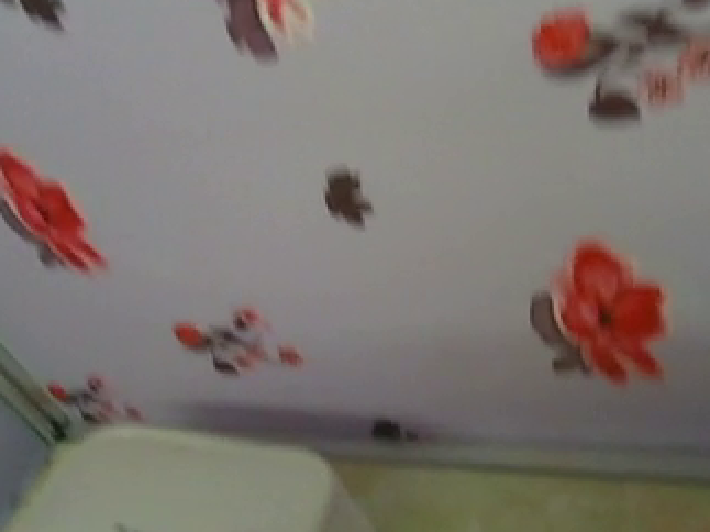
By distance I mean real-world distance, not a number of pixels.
Say how far point (x=9, y=500) is from point (x=194, y=368). -> roughly 29.3cm
What's the range from the camera to point (x=64, y=522)? -> roughly 60.5cm
Estimate how far from the lens point (x=194, y=368) is. -> roughly 73.9cm
